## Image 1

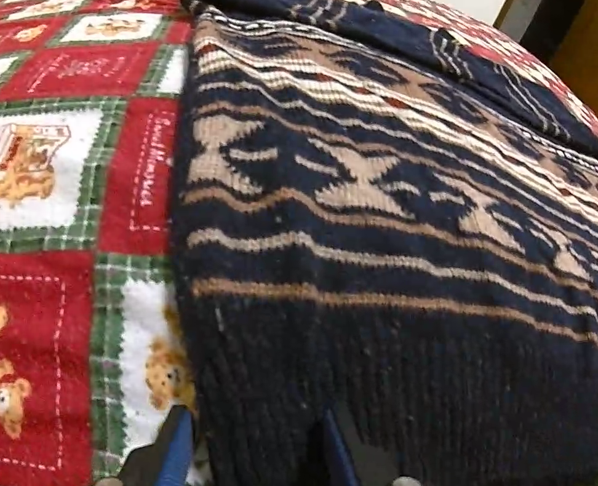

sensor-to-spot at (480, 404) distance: 12.4cm.
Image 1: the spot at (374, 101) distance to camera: 21.6cm.
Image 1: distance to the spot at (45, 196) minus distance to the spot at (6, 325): 2.8cm.
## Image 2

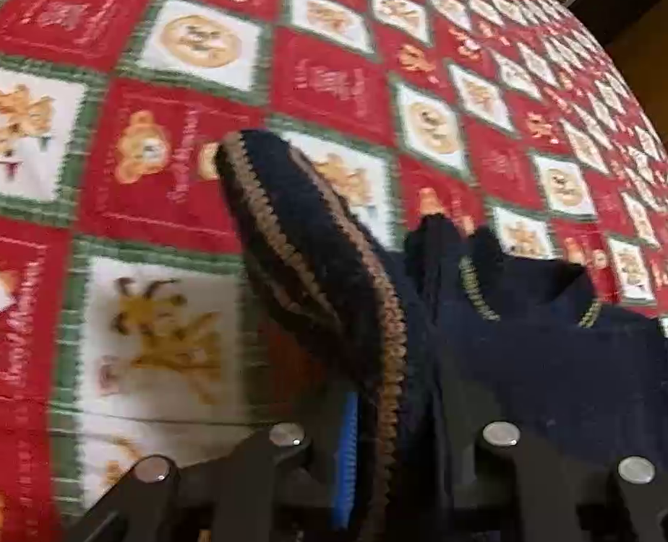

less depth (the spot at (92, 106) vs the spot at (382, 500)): The spot at (382, 500).
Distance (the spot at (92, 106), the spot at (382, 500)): 21.3cm.
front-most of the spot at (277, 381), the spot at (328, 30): The spot at (277, 381).
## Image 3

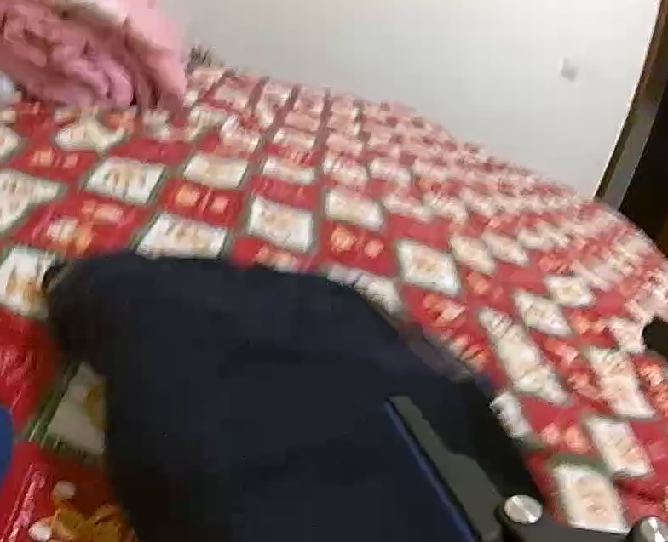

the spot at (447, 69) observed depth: 221.5cm.
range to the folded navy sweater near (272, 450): 23.0cm.
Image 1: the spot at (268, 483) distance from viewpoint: 9.2cm.
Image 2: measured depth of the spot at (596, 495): 5.9cm.
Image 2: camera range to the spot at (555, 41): 71.4cm.
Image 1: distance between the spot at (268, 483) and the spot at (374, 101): 20.7cm.
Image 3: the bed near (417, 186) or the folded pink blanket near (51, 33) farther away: The bed.
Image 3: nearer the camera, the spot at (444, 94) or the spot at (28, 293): The spot at (28, 293).
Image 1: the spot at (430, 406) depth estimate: 12.0cm.
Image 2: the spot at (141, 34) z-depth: 22.1cm.
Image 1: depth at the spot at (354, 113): 20.1cm.
